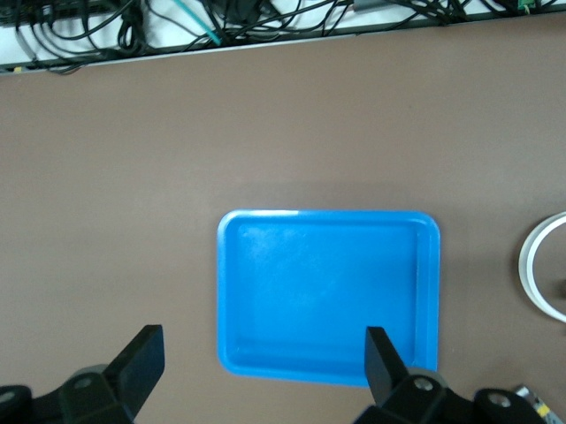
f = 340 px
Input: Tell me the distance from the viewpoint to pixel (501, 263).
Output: 50.4 cm
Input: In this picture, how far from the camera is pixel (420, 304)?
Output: 51.1 cm
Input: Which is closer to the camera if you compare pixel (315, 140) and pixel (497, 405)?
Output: pixel (497, 405)
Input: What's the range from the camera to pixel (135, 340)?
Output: 13.3 cm
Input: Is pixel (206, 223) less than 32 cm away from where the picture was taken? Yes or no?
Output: no
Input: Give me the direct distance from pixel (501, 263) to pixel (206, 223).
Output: 46.1 cm
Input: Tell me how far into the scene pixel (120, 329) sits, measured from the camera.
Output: 60.1 cm
